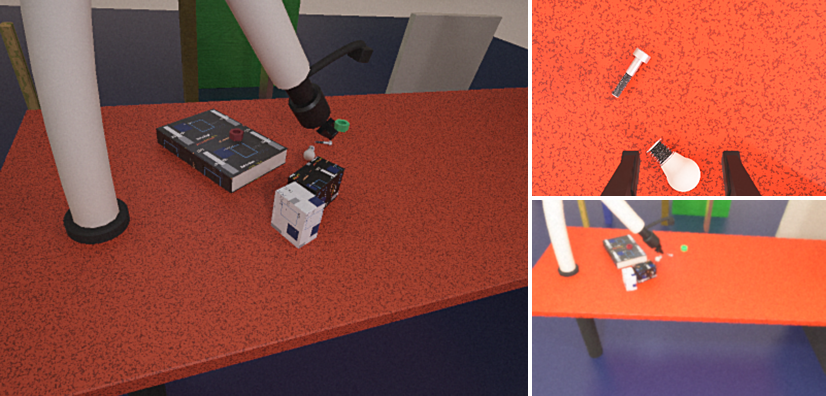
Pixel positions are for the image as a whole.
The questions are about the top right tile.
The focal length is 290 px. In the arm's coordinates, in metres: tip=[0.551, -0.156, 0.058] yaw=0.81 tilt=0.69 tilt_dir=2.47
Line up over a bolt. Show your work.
Bolt: at (631, 71)
Spot straight below the gripper: (687, 137)
Offset right in the picture ≈ -0.038 m
Offset up in the picture ≈ 0.046 m
Picture right, in the arm's axes = (cos(yaw), sin(yaw)) = (cos(0.81), sin(0.81)) = (0.689, 0.724)
Picture up, in the arm's axes = (-sin(yaw), cos(yaw)) = (-0.724, 0.689)
Move = offset right · picture right + offset up · picture up = -0.038 · (0.689, 0.724) + 0.046 · (-0.724, 0.689) = (-0.059, 0.004) m
Goal = tip + move = (0.551, -0.156) + (-0.059, 0.004) = (0.492, -0.152) m
Distance to move = √((-0.059)² + 0.004²) = 0.059 m
Lined up already (within 0.02 m)? 0.059 ≥ 0.02, so no
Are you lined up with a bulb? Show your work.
Bulb: at (676, 168)
Spot straight below the gripper: (687, 137)
Offset right in the picture ≈ -0.007 m
Offset up in the picture ≈ -0.018 m
Picture right, in the arm's axes = (cos(yaw), sin(yaw)) = (cos(0.81), sin(0.81)) = (0.689, 0.724)
Picture up, in the arm's axes = (-sin(yaw), cos(yaw)) = (-0.724, 0.689)
Move = offset right · picture right + offset up · picture up = -0.007 · (0.689, 0.724) + (-0.018) · (-0.724, 0.689) = (0.008, -0.017) m
Goal = tip + move = (0.551, -0.156) + (0.008, -0.017) = (0.559, -0.173) m
Distance to move = √(0.008² + (-0.017)²) = 0.019 m
Lined up (within 0.02 m)? 0.019 < 0.02, so yes
